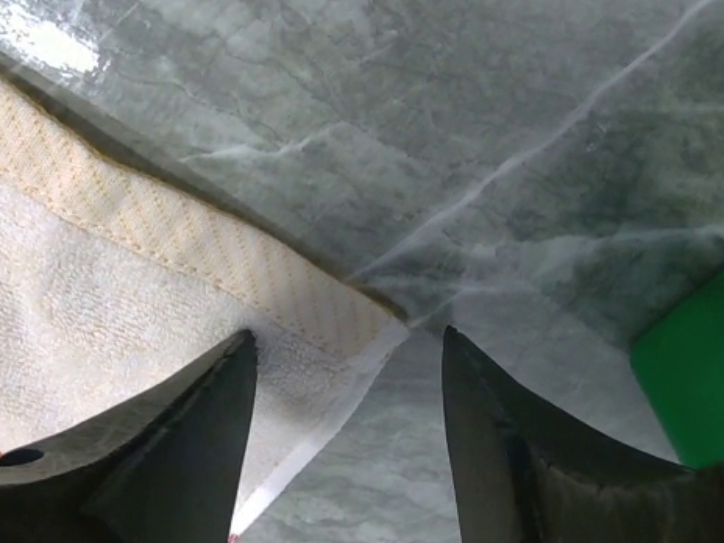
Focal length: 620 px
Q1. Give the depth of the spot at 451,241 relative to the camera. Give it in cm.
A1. Approximately 13.9 centimeters.

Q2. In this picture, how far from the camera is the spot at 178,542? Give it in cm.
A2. Approximately 9.1 centimeters.

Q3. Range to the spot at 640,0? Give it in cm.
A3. Approximately 11.3 centimeters.

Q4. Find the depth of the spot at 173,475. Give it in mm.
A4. Approximately 89 millimeters.

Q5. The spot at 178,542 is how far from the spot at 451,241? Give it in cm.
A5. Approximately 8.2 centimeters.

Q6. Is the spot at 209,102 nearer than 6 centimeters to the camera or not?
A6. Nope.

